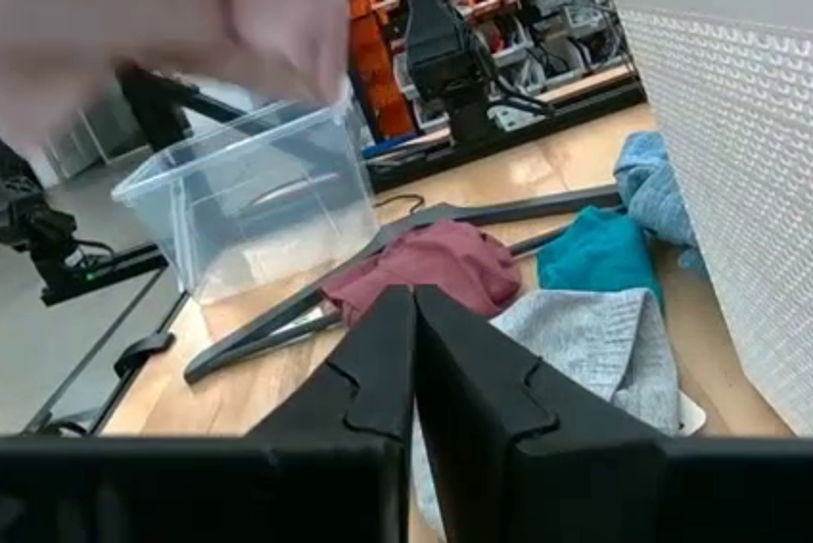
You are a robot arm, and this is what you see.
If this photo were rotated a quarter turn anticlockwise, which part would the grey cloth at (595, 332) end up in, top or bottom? top
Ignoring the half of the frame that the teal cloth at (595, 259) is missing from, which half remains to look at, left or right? right
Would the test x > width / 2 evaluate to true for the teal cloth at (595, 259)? yes
